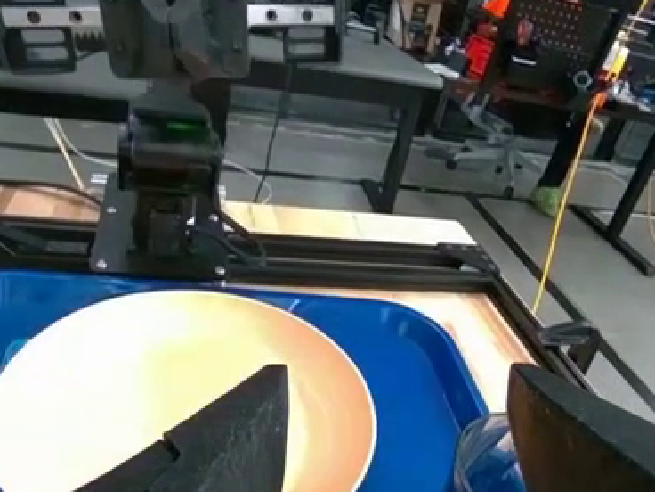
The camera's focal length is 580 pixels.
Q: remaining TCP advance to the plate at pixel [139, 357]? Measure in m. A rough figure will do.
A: 0.30 metres.
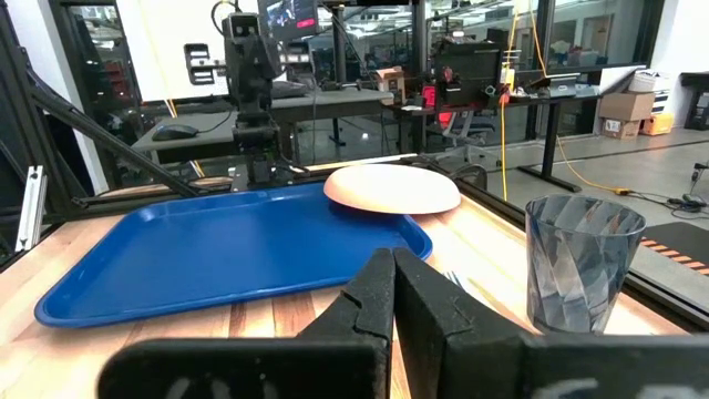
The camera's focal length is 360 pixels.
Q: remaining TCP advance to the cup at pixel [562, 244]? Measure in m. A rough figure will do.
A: 0.17 metres.
